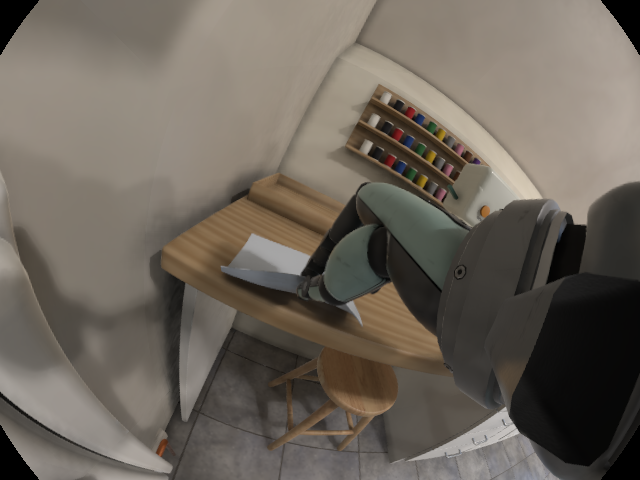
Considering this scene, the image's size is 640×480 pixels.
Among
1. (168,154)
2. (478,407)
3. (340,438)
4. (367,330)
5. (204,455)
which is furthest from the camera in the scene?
(340,438)

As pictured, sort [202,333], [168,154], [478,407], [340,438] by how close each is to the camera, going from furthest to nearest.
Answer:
1. [340,438]
2. [478,407]
3. [202,333]
4. [168,154]

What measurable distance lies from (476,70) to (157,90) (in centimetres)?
107.8

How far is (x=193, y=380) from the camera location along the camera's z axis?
1.417 feet

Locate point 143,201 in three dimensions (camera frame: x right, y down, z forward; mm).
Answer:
(-162, -35, 158)

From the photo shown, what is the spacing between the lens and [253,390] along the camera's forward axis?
776 millimetres

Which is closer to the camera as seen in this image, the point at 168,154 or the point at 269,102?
the point at 168,154

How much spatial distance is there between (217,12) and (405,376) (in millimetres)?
1330

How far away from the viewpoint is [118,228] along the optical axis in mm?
134

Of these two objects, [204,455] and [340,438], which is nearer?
[204,455]

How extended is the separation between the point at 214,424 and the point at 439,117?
1.39 m

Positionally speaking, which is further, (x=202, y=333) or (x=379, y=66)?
(x=379, y=66)

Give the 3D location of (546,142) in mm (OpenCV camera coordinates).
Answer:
(1134, -488, 616)

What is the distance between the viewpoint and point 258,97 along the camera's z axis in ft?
0.92

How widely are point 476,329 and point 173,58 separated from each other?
0.21 metres

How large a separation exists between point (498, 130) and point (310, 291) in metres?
1.18

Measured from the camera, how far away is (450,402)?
1.997ft

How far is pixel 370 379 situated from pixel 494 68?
1273 millimetres

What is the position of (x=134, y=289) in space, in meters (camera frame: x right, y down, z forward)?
(-0.211, 0.056, 0.187)

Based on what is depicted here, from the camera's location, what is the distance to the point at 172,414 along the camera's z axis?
49.9cm

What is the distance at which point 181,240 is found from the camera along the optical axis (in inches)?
7.73

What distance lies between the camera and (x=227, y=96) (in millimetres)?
204

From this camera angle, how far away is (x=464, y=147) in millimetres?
623
